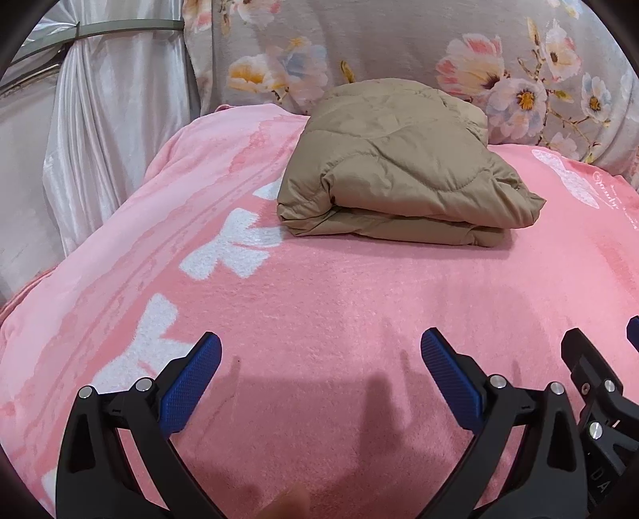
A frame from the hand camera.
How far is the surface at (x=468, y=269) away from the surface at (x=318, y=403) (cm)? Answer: 16.3 cm
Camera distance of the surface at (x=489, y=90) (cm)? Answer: 37.7 cm
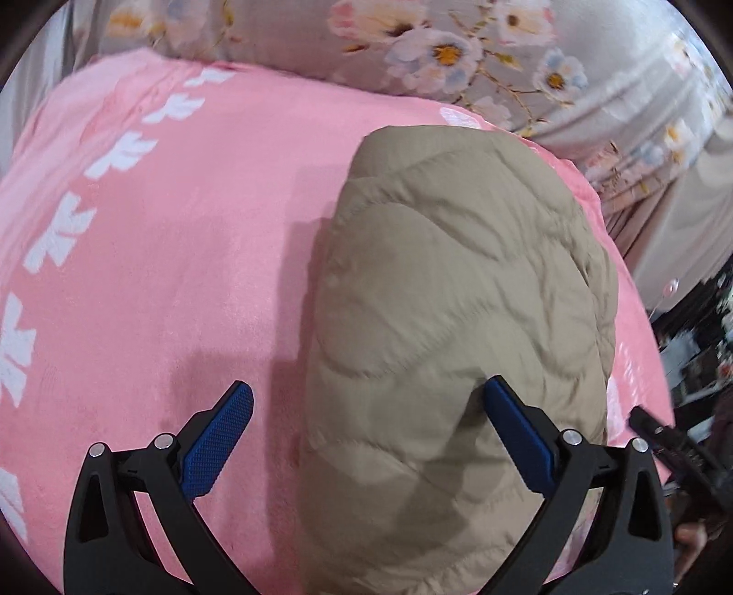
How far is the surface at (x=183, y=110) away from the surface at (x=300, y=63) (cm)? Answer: 28.8 cm
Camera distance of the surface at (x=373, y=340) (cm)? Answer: 12.4 cm
